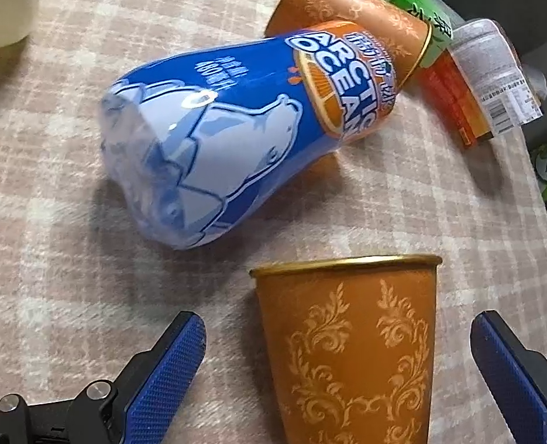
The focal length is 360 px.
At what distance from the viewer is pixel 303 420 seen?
0.346 ft

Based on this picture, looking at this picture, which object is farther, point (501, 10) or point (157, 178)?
point (501, 10)

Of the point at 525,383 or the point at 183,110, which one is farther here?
the point at 183,110

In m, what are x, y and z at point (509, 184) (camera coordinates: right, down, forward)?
(0.237, -0.038, 0.307)

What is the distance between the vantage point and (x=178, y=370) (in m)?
0.098

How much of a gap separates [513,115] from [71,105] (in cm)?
28.8

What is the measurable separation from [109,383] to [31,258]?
0.068 m

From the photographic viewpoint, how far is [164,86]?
0.315 ft

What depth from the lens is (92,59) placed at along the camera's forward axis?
151 millimetres

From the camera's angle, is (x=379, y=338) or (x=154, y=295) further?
(x=154, y=295)

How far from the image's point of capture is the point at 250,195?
0.377 feet

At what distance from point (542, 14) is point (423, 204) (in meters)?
0.326

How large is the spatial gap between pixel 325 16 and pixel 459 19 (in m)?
0.184

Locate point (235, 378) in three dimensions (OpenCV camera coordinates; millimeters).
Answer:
(-17, 63, 138)

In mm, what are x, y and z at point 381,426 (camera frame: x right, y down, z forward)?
(31, 64, 96)

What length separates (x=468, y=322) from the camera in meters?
0.211

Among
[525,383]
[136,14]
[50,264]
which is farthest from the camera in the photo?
[136,14]

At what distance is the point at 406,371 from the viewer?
0.099 meters

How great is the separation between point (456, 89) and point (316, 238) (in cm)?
18.1

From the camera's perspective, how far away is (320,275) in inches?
3.94

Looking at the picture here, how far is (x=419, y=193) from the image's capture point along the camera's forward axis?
230mm

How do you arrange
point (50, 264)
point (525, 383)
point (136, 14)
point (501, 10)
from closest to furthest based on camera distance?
point (525, 383) → point (50, 264) → point (136, 14) → point (501, 10)

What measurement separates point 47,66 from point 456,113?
11.39 inches
